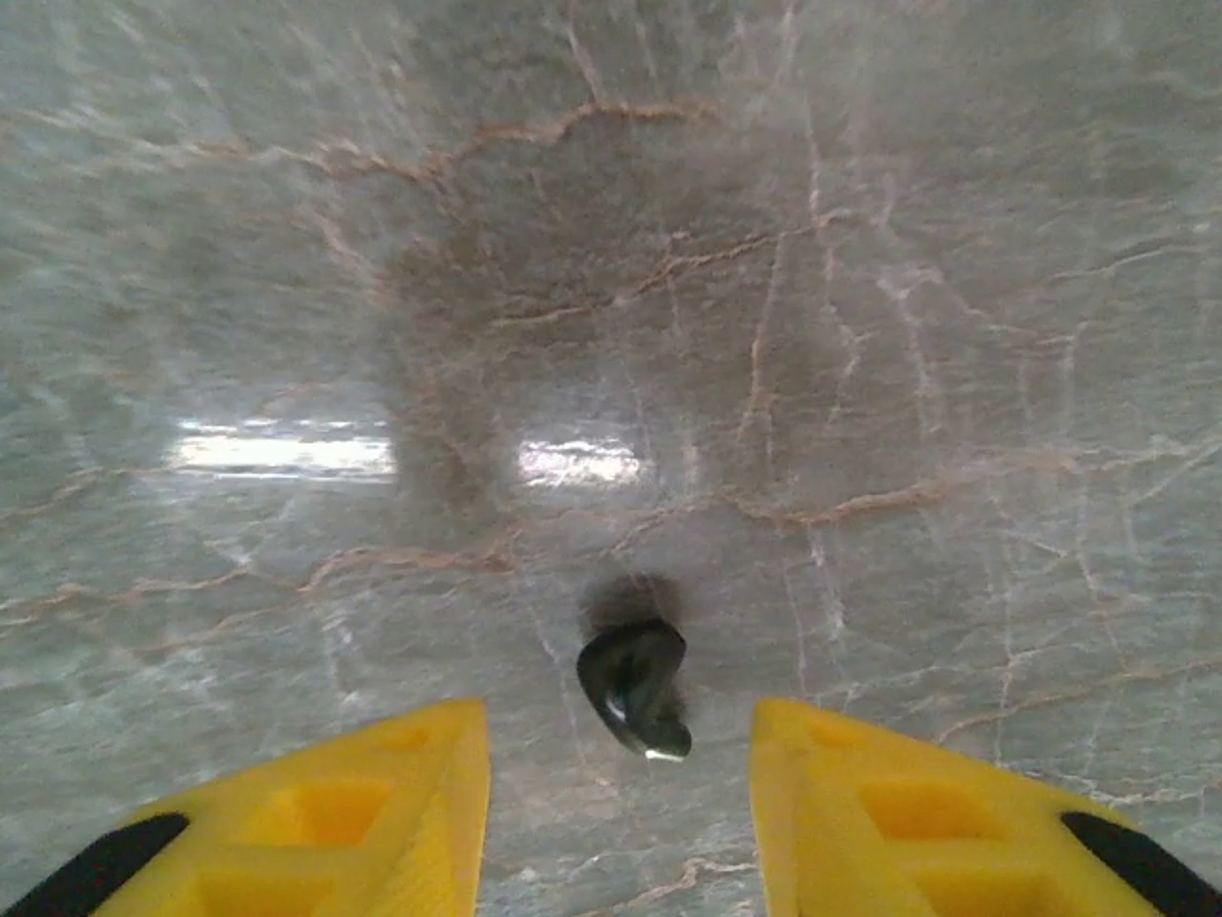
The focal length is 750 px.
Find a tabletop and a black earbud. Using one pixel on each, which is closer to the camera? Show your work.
Tabletop: pixel (802, 287), depth ≈ 8.8 cm
Black earbud: pixel (634, 690), depth ≈ 10.9 cm
Compare the depths: 8.8 < 10.9
Closer to the camera: tabletop
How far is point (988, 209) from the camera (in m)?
0.08
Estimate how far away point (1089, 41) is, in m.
0.08
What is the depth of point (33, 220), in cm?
8.0
